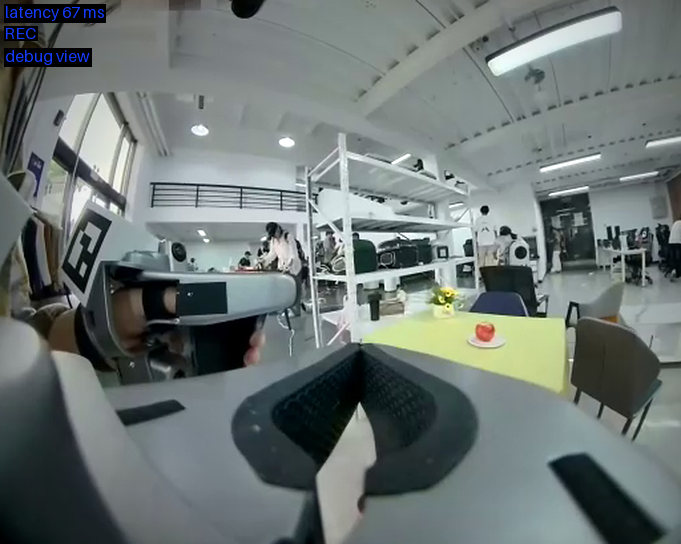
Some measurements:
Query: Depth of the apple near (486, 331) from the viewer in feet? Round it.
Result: about 2 ft
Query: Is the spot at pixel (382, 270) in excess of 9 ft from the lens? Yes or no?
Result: no
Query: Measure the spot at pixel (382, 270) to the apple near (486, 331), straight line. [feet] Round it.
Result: about 3 ft
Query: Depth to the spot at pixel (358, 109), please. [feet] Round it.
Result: about 6 ft
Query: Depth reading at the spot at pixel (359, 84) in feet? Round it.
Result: about 5 ft
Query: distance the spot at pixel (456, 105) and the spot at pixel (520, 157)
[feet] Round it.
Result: about 8 ft
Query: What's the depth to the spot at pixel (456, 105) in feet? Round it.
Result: about 6 ft
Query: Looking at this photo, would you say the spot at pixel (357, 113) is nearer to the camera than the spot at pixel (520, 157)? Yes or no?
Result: yes
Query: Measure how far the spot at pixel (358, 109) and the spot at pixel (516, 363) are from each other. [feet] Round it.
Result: about 8 ft
